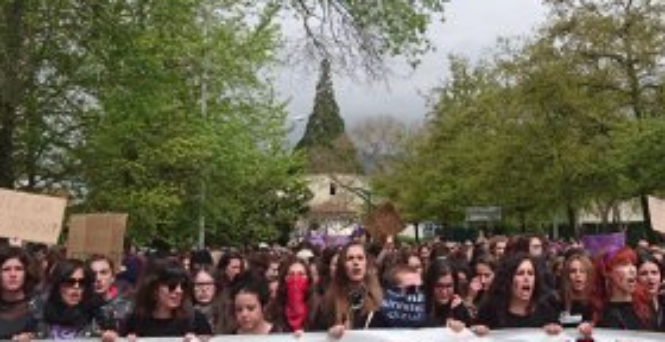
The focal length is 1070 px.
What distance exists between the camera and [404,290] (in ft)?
24.1

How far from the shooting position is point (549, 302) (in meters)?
7.01

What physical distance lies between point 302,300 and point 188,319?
2.39 meters

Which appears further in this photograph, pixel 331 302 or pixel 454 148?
pixel 454 148

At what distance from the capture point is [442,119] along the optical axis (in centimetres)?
4522

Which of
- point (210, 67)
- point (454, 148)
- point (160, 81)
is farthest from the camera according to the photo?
point (454, 148)

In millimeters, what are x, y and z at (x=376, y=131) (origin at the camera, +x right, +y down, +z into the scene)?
(3052, -2688, 72968)

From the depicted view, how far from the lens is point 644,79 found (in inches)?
966

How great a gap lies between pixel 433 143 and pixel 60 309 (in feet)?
130

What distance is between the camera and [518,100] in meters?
27.4

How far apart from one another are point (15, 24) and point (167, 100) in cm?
893

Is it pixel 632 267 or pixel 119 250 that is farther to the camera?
pixel 119 250

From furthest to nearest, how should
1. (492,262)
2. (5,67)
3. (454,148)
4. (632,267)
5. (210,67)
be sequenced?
(454,148) > (210,67) > (5,67) > (492,262) > (632,267)

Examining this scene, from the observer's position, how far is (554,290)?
7.71m

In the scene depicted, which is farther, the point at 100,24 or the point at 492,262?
the point at 100,24

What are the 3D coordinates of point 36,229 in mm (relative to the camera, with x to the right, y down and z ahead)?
(-3191, 627, 11945)

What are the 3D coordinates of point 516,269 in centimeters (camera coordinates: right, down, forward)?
(113, 61, 651)

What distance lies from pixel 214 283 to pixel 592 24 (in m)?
18.2

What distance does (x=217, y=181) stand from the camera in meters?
33.9

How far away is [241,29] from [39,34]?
17.1 metres

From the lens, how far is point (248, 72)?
34.9 metres

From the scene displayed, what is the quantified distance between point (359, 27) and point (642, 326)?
11.2 m

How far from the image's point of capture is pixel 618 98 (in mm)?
24919
